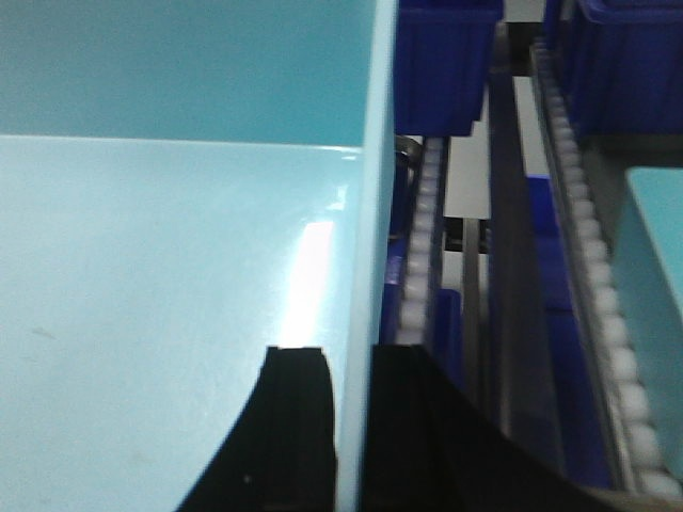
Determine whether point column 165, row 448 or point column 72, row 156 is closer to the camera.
Point column 165, row 448, I think.
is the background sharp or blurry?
blurry
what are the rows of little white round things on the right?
rollers on a track
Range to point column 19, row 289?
212 mm from the camera.
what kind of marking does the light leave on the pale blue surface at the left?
a bright white streak of glare
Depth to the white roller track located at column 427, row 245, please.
The camera is 553 mm from the white roller track located at column 427, row 245.
